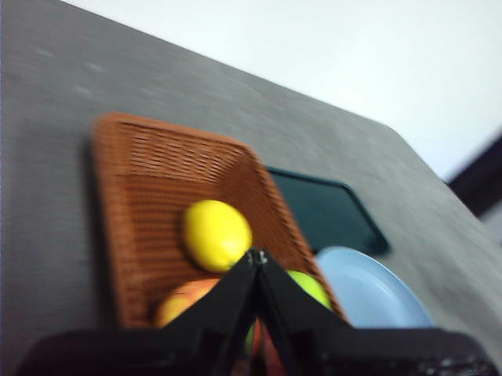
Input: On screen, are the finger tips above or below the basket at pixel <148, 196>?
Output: Below
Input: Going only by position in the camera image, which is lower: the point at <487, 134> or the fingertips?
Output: The fingertips
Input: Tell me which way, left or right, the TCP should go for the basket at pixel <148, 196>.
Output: Left
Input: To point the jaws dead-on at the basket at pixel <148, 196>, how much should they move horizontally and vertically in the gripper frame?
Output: Left 11.4 cm, down 6.8 cm
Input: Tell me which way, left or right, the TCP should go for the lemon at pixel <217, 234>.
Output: Left
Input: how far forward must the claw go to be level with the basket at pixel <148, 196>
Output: Approximately 23.4 cm
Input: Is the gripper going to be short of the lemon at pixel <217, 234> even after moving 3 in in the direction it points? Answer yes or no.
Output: Yes
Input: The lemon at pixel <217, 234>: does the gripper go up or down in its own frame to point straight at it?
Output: Down
